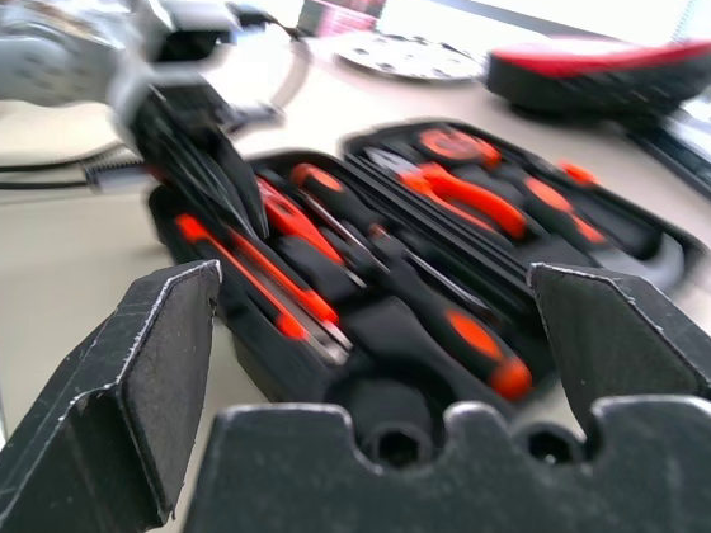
- Please determine whether the point at <502, 155> is closer to the camera than the point at <495, 355>.
- no
- Is the separation between the point at <479, 348> and the camera under 10 centimeters?
- no
- Which is the more faraway one, the point at <376, 326> or the point at <259, 217>? Tell me briefly.
- The more distant is the point at <259, 217>.
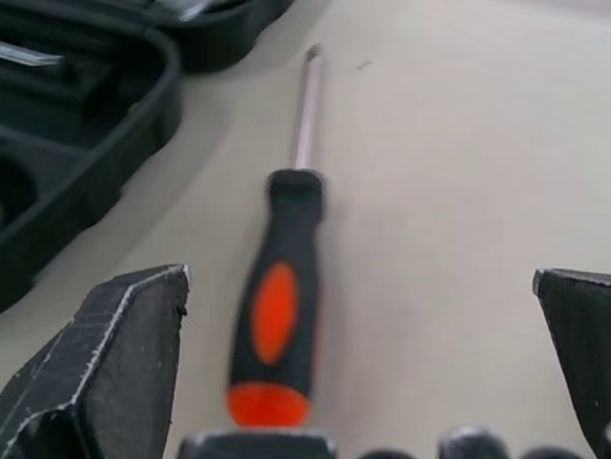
- Please determine whether the point at <124, 413> is closer to the camera than the point at <403, 362>.
- yes
- Is the separation between the point at <63, 353> and the camera under 4 centimeters?
- no
- Which is the more faraway one, the point at <122, 318> or the point at <210, 129>? Tell me briefly.
- The more distant is the point at <210, 129>.
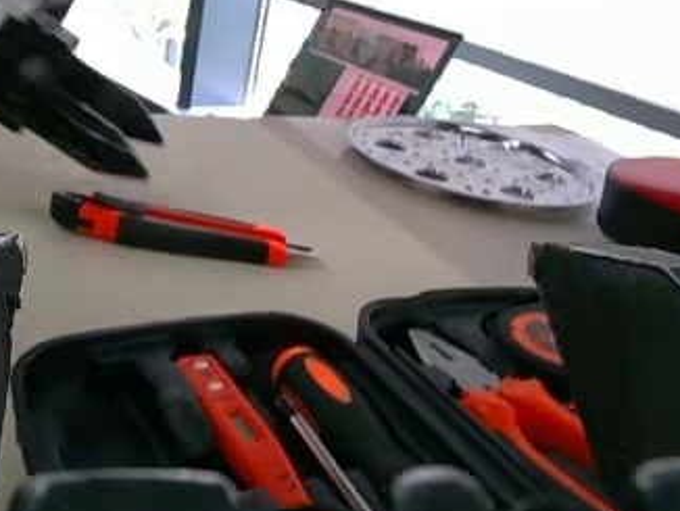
- Please determine whether the point at <265, 320> is closer to the camera than the point at <434, 126>.
- yes
- Is the separation between the point at <487, 334> and the camera under 50 centimeters?
- yes
- Which is the more faraway one, the point at <422, 92> or the point at <40, 351>? Tell me briefly.
- The more distant is the point at <422, 92>.
